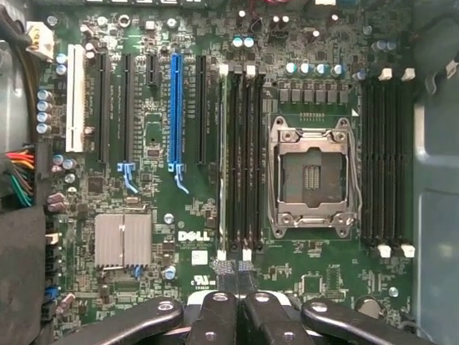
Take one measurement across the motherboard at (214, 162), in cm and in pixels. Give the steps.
Real size ≈ 30.2 cm
Edges: (52, 168), (410, 156)
Size in pixels = sqrt((410 - 52)^2 + (168 - 156)^2) = 358 px
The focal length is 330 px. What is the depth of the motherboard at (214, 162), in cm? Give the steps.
Depth = focal length * real size / size in pixels = 330 * 30.2 / 358 = 27.8 cm
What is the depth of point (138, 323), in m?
0.08
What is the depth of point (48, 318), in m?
0.26
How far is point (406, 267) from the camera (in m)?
0.29
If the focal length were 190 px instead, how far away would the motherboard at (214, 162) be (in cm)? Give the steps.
Depth = focal length * real size / size in pixels = 190 * 30.2 / 358 = 16.0 cm
